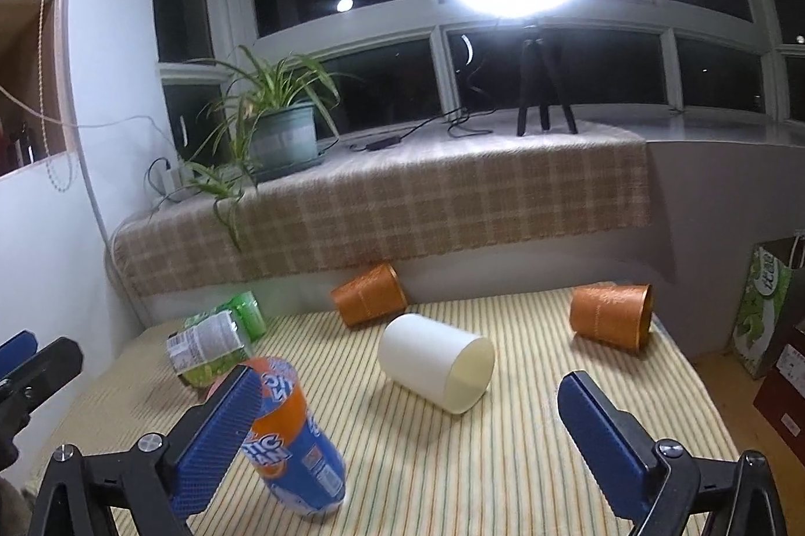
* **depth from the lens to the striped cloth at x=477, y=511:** 214mm
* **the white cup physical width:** 67mm
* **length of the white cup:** 111mm
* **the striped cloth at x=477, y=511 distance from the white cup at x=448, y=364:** 122mm
